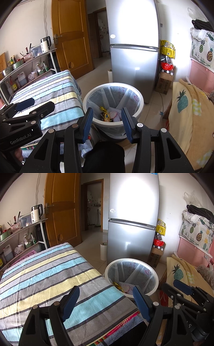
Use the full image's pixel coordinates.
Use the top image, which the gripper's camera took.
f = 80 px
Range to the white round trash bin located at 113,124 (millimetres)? That's 226 millimetres.
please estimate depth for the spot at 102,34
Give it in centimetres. I'd say 286.7 centimetres.
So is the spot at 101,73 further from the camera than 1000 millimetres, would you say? yes
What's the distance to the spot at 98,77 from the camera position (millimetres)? I'd estimate 1570 millimetres.
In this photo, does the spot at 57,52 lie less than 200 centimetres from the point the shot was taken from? yes
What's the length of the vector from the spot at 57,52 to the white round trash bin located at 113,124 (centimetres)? About 140.0 centimetres.
